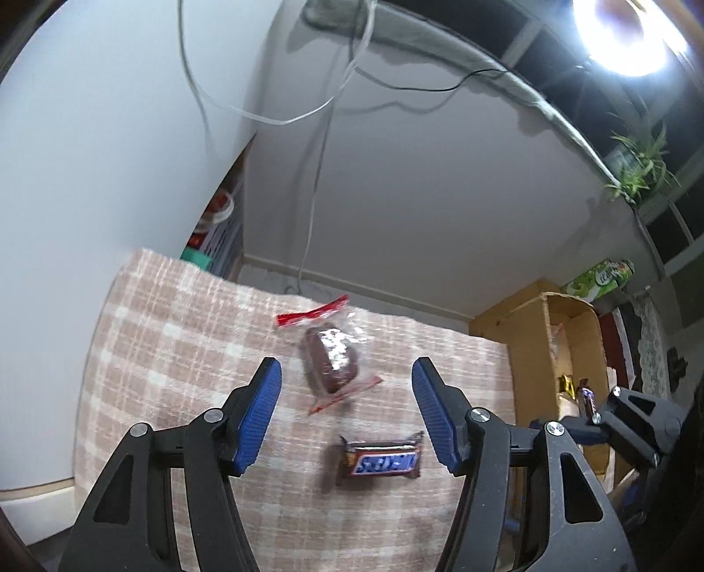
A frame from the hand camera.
Give a pixel on the checked beige cloth, and its distance along the optical axis in mm.
Answer: (176,352), 165 mm
Locate the open cardboard box and estimate the distance from the camera (mm).
Answer: (572,352), 287 mm
